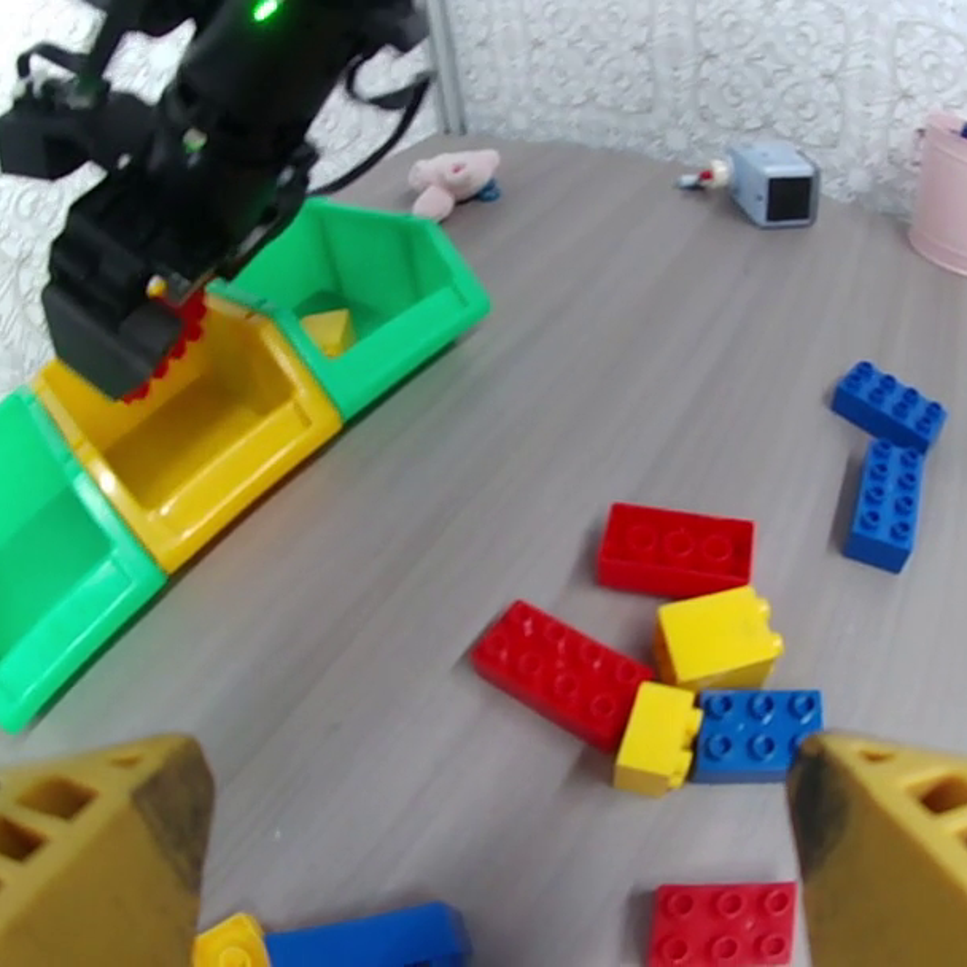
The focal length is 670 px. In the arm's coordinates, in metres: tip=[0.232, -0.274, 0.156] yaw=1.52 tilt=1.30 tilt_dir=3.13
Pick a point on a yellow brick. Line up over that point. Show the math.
Yellow brick: at (656, 753)
Spot straight below the gripper: (548, 906)
Offset right in the image ≈ 0.039 m
Offset up in the image ≈ 0.046 m
Image right, in the arm's axes = (cos(yaw), sin(yaw)) = (cos(1.52), sin(1.52)) = (0.051, 0.999)
Image up, in the arm's axes = (-sin(yaw), cos(yaw)) = (-0.999, 0.051)
Move = offset right × image right + offset up × image up = 0.039 × (0.051, 0.999) + 0.046 × (-0.999, 0.051) = (-0.044, 0.041) m
New position = tip + move = (0.232, -0.274) + (-0.044, 0.041) = (0.188, -0.233) m
Distance to move = √((-0.044)² + 0.041²) = 0.060 m
Lined up before the move (within 0.02 m)? 0.060 ≥ 0.02, so no
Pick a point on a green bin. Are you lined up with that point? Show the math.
Green bin: at (32, 571)
Spot straight below the gripper: (548, 906)
Offset right in the image ≈ -0.303 m
Offset up in the image ≈ 0.163 m
Image right, in the arm's axes = (cos(yaw), sin(yaw)) = (cos(1.52), sin(1.52)) = (0.051, 0.999)
Image up, in the arm's axes = (-sin(yaw), cos(yaw)) = (-0.999, 0.051)
Move = offset right × image right + offset up × image up = -0.303 × (0.051, 0.999) + 0.163 × (-0.999, 0.051) = (-0.178, -0.294) m
New position = tip + move = (0.232, -0.274) + (-0.178, -0.294) = (0.054, -0.568) m
Distance to move = √((-0.178)² + (-0.294)²) = 0.344 m
Lined up (within 0.02 m)? 0.344 ≥ 0.02, so no
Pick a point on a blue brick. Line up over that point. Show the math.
Blue brick: at (753, 733)
Spot straight below the gripper: (548, 906)
Offset right in the image ≈ 0.077 m
Offset up in the image ≈ 0.051 m
Image right, in the arm's axes = (cos(yaw), sin(yaw)) = (cos(1.52), sin(1.52)) = (0.051, 0.999)
Image up, in the arm's axes = (-sin(yaw), cos(yaw)) = (-0.999, 0.051)
Move = offset right × image right + offset up × image up = 0.077 × (0.051, 0.999) + 0.051 × (-0.999, 0.051) = (-0.047, 0.080) m
New position = tip + move = (0.232, -0.274) + (-0.047, 0.080) = (0.185, -0.194) m
Distance to move = √((-0.047)² + 0.080²) = 0.093 m
Lined up before the move (within 0.02 m)? 0.093 ≥ 0.02, so no
